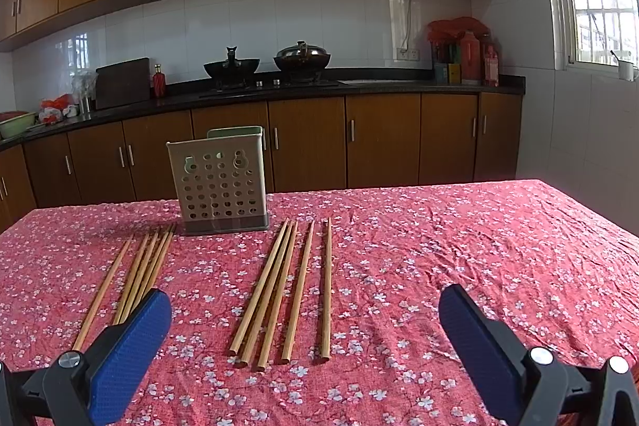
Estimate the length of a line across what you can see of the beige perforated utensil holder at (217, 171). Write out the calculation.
Real span: about 12.8 cm
Edges: (175, 184), (264, 177)
Apparent span = sqrt((264 - 175)^2 + (184 - 177)^2) = 89 px
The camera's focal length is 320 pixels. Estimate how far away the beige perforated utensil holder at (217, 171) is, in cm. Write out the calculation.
Depth = focal length * real span / apparent span = 320 * 12.8 / 89 = 46.0 cm
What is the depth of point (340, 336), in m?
0.271
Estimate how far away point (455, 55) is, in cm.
187.2
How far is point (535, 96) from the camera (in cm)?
152.4
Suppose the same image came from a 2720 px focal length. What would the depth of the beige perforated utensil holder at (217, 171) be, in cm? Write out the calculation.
Depth = focal length * real span / apparent span = 2720 * 12.8 / 89 = 391.2 cm
